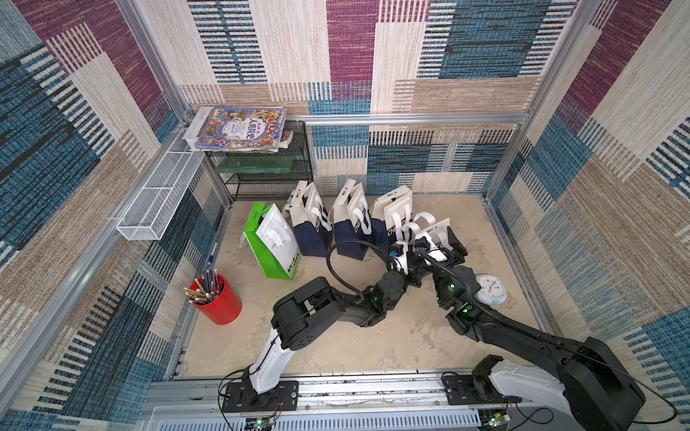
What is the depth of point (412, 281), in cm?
79.1
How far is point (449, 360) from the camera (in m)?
0.807
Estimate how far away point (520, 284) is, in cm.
97.9
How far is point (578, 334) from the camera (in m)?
0.801
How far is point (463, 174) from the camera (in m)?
1.196
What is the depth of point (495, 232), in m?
1.122
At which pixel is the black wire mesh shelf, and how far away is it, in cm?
(245, 175), 115.9 cm
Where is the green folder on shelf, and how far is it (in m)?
(243, 164), 1.003 m
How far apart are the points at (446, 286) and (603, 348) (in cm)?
26.7
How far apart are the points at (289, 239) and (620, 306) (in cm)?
90.8
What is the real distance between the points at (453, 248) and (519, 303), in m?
0.418
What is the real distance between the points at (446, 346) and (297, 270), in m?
0.555
